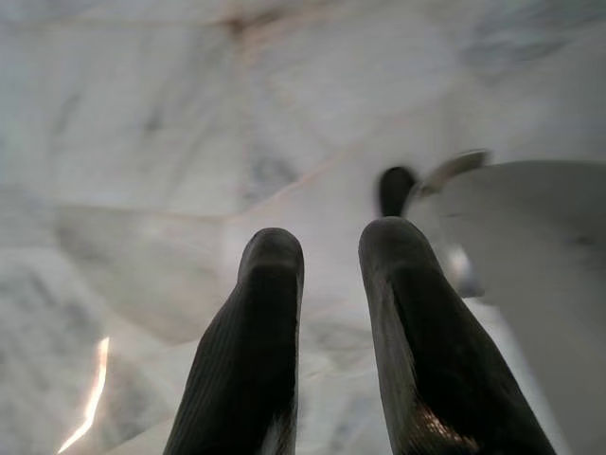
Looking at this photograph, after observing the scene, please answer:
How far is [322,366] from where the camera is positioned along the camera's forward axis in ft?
2.255

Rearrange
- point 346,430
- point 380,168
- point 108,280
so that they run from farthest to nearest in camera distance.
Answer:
point 108,280, point 346,430, point 380,168

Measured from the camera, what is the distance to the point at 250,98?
61.7cm

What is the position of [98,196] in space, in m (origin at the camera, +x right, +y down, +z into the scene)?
(-0.433, -0.063, 0.784)

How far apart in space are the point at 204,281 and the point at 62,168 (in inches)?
16.34

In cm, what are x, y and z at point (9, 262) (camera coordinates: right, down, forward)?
(-66.0, 7.6, 83.6)

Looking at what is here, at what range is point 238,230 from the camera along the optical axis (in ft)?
2.181

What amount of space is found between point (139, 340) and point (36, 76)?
2.006 feet

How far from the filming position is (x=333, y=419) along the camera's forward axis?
0.710 m

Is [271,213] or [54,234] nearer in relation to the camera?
[271,213]

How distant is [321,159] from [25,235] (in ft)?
2.255

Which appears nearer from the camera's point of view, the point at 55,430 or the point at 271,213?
the point at 271,213

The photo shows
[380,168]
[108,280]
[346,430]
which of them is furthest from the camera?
[108,280]

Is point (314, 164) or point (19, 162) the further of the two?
point (19, 162)

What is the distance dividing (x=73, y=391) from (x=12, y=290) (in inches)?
10.23

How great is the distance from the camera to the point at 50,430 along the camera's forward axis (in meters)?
0.874

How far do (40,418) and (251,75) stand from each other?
0.899m

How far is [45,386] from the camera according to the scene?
85.4 cm

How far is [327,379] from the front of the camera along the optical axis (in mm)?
693

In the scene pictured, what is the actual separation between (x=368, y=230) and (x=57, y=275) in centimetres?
91.5

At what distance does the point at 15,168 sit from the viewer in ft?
2.716

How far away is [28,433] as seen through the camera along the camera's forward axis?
2.905ft

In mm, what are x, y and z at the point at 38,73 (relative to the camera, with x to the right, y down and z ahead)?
(-585, -333, 819)
